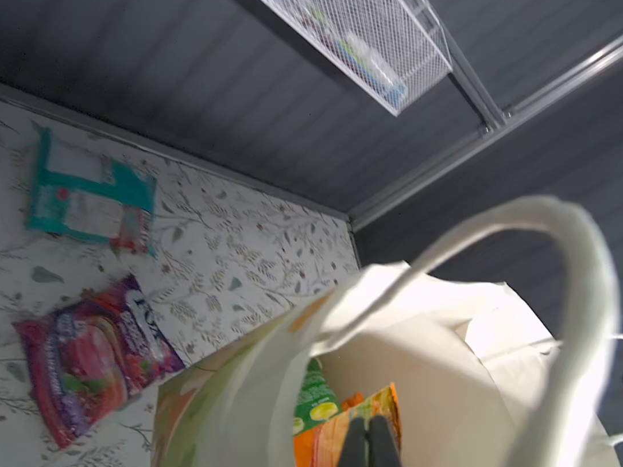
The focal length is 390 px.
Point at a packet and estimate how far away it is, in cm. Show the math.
Location: (96, 348)
Opposite edges: (65, 307), (121, 406)
Apparent size = √((121 - 65)² + (406 - 307)²) = 114 px
Physical size ≈ 11.7 cm
Depth = focal length · physical size / apparent size = 390 · 11.7 / 114 = 40.0 cm
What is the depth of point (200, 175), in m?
0.700
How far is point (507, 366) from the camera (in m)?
0.264
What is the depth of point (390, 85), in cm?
57.6
